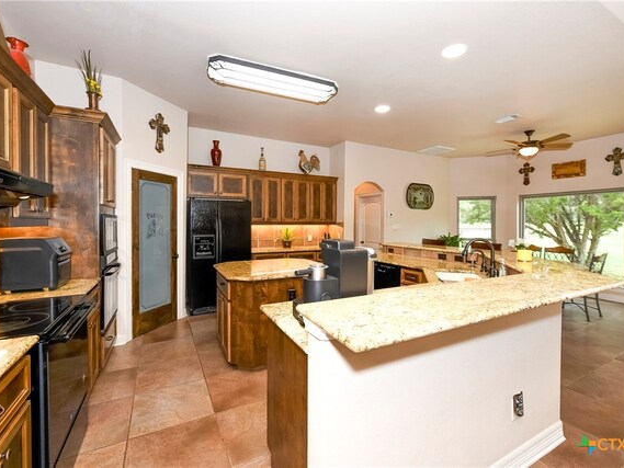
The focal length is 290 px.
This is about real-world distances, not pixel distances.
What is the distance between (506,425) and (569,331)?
10.0 ft

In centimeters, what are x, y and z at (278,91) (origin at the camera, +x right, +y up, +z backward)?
(-34, 143, -294)

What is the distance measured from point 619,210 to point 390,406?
6340 millimetres

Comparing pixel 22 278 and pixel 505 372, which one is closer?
pixel 505 372

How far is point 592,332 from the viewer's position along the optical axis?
352 centimetres

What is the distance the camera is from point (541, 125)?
4377 mm

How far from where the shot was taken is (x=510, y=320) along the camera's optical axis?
57.0 inches

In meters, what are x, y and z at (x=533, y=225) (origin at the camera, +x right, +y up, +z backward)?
(4.71, 0.19, -6.08)

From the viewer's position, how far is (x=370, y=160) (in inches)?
228

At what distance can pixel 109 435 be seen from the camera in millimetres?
1889

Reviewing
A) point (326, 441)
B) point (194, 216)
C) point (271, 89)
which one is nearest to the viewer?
point (326, 441)

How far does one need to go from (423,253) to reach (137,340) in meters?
3.70

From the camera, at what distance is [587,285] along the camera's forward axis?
1485 millimetres

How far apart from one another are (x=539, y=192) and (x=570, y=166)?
0.69 metres

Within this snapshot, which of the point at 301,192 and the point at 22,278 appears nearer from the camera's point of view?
the point at 22,278

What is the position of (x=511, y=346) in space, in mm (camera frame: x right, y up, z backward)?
(1019, -577, -1464)

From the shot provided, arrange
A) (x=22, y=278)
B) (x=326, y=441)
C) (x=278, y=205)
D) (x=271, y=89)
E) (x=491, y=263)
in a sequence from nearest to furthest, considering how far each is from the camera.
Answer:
(x=326, y=441)
(x=22, y=278)
(x=491, y=263)
(x=271, y=89)
(x=278, y=205)

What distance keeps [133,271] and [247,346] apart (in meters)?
1.73

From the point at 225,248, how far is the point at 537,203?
20.6 feet

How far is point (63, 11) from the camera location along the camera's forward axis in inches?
86.8

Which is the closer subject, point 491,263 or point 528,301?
point 528,301

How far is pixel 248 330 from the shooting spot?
103 inches

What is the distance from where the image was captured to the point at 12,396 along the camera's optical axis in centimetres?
118
